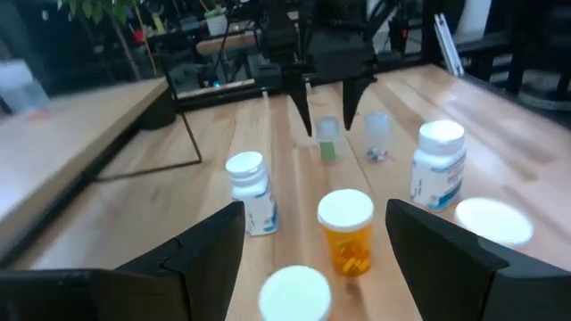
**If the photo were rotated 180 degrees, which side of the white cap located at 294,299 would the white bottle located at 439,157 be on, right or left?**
left

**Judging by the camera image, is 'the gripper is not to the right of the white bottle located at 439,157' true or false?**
true

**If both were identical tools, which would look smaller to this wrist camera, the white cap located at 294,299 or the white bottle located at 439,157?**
the white bottle

